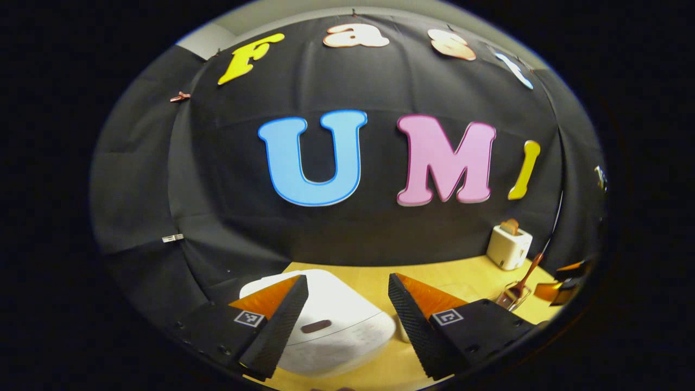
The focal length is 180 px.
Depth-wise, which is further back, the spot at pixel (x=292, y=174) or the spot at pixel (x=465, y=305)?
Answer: The spot at pixel (x=292, y=174).
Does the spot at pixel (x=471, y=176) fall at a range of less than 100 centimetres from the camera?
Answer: Yes.
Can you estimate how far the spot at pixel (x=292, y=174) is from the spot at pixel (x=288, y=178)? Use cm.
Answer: Approx. 2.2 centimetres.
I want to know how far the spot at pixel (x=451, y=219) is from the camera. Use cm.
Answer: Approx. 52.2 centimetres.
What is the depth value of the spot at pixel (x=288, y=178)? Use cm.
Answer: Approx. 51.5 centimetres.
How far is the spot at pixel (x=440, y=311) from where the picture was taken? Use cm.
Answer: Approx. 6.9 centimetres.
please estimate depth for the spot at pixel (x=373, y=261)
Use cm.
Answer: Approx. 63.0 centimetres.
